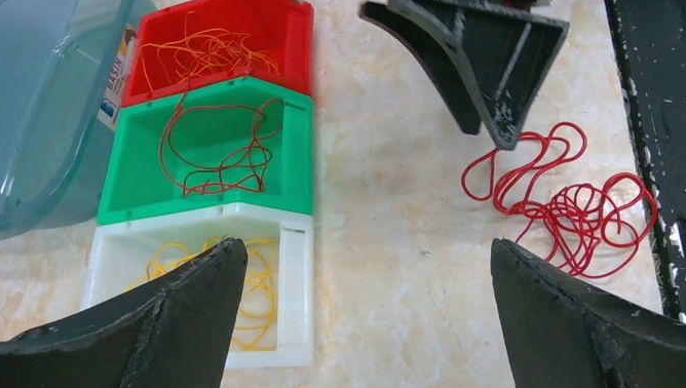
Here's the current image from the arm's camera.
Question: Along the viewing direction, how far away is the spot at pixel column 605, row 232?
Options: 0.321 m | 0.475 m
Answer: 0.321 m

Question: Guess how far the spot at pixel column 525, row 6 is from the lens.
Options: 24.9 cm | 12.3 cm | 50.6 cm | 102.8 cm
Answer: 24.9 cm

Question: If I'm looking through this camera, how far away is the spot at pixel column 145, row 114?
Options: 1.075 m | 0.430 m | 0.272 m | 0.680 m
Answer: 0.430 m

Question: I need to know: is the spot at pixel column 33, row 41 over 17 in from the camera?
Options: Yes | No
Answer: Yes

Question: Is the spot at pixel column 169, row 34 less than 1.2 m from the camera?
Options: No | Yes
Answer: Yes

